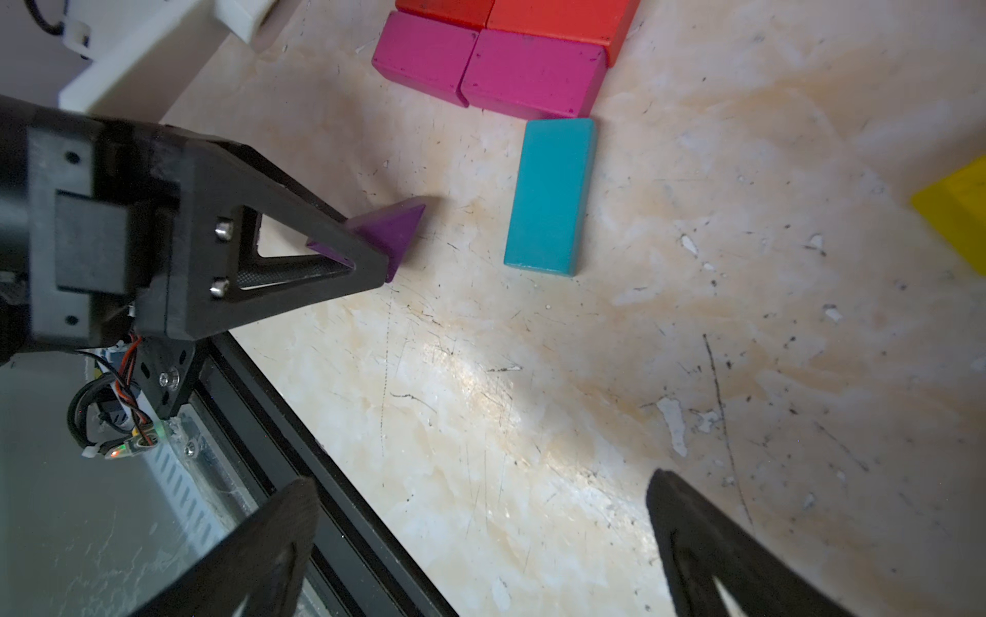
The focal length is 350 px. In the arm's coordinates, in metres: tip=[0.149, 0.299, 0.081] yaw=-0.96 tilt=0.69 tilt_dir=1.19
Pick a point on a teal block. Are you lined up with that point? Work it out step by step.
Teal block: at (560, 142)
Spot straight below the gripper: (545, 431)
Gap right in the image: about 0.012 m
Gap up in the image: about 0.116 m
Image right, in the arm's axes = (cos(yaw), sin(yaw)) = (cos(-0.96), sin(-0.96)) = (0.574, -0.819)
Image up, in the arm's axes = (-sin(yaw), cos(yaw)) = (0.819, 0.574)
Move = gap right * image right + gap up * image up = 0.012 * (0.574, -0.819) + 0.116 * (0.819, 0.574) = (0.102, 0.057) m
Goal = tip + move = (0.149, 0.299) + (0.102, 0.057) = (0.251, 0.356) m
Distance to move = sqrt(0.102^2 + 0.057^2) = 0.117 m
Lined up (within 0.02 m)? 0.117 >= 0.02, so no
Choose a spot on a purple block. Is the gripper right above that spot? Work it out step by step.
Purple block: at (422, 54)
Spot straight below the gripper: (545, 431)
Gap right in the image: about -0.057 m
Gap up in the image: about 0.173 m
Image right, in the arm's axes = (cos(yaw), sin(yaw)) = (cos(-0.96), sin(-0.96)) = (0.574, -0.819)
Image up, in the arm's axes = (-sin(yaw), cos(yaw)) = (0.819, 0.574)
Move = gap right * image right + gap up * image up = -0.057 * (0.574, -0.819) + 0.173 * (0.819, 0.574) = (0.109, 0.146) m
Goal = tip + move = (0.149, 0.299) + (0.109, 0.146) = (0.258, 0.445) m
Distance to move = sqrt(0.109^2 + 0.146^2) = 0.182 m
Lined up (within 0.02 m)? 0.182 >= 0.02, so no
